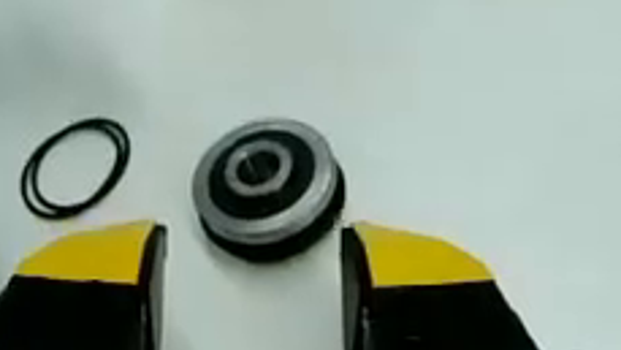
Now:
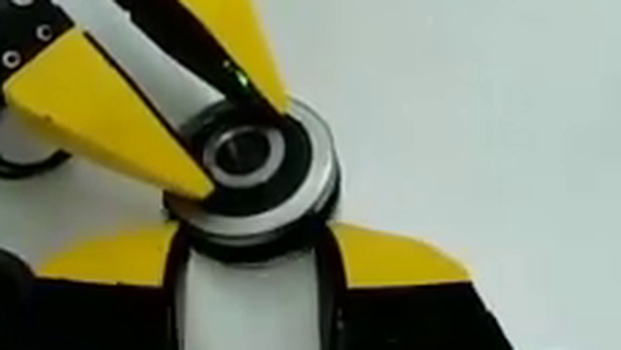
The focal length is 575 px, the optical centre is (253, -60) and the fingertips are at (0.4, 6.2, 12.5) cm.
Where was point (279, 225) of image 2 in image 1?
[296, 228]
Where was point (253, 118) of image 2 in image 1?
[264, 136]
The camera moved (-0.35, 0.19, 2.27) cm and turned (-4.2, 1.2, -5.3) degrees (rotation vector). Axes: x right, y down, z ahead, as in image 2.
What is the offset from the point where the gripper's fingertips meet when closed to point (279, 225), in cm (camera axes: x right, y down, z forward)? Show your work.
Same point in image 1: (296, 228)
Lens distortion: too large to triangulate
Depth by eye: about 11.4 cm
Right of the camera: about 0.5 cm
Down from the camera: about 6.2 cm
From the fingertips = (right, down, depth) - fingertips = (0.5, 6.2, 11.4) - (0.4, 6.2, 12.5) = (0.1, 0.0, -1.1) cm
Between the fingers? yes
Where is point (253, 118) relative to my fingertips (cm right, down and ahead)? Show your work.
Same point in image 1: (264, 136)
Lens distortion: too large to triangulate
Depth by eye: about 13.4 cm
Right of the camera: about 0.0 cm
Down from the camera: about 4.3 cm
From the fingertips = (right, down, depth) - fingertips = (0.0, 4.3, 13.4) - (0.4, 6.2, 12.5) = (-0.4, -1.9, 0.9) cm
Between the fingers? no
